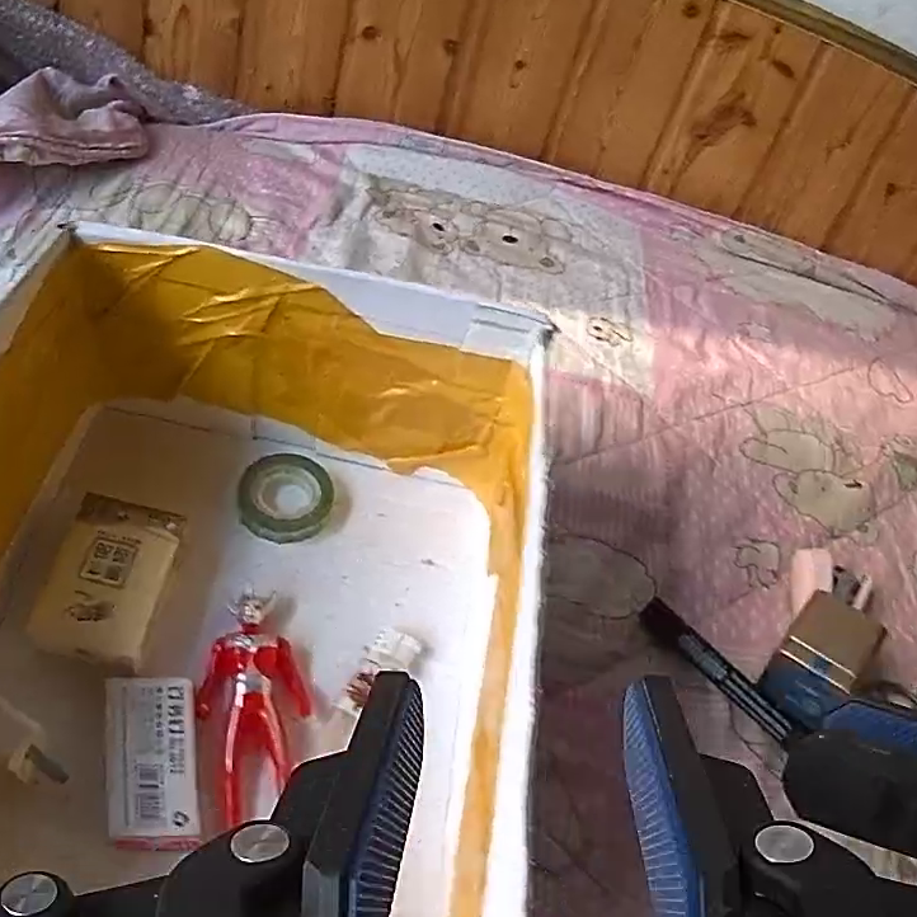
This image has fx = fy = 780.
If the green tape roll and the small white-and-pink packet seen at [151, 757] exchange spots in this image, where does the green tape roll sit relative to the small white-and-pink packet seen at [151, 757], left or right?
Answer:
left
With x set to the small white-and-pink packet seen at [151, 757]'s center column, would img[:, :x] contain the green tape roll's center?
Answer:
no
Which way should the gripper drift, right or left, to bump into the tan carton seen at [107, 579]?
Answer:
left
Which side of the frame, right or left, holds the tan carton seen at [107, 579]?
Answer:
left
